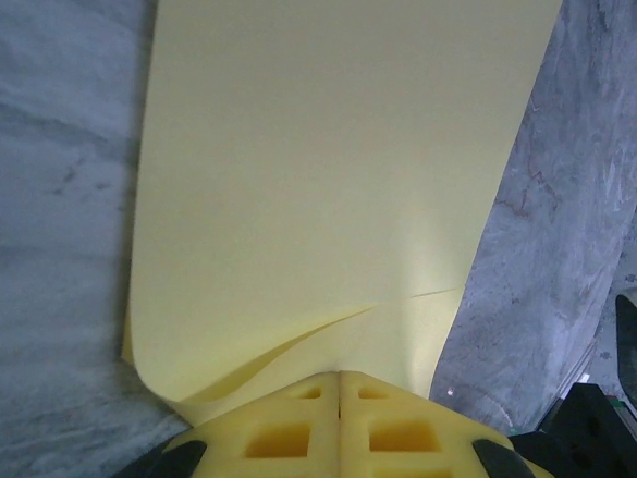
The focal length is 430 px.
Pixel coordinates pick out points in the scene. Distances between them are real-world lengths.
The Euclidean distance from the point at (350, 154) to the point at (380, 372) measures 2.3in.
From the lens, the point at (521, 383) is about 10.0in away.
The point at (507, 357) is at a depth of 8.3in.
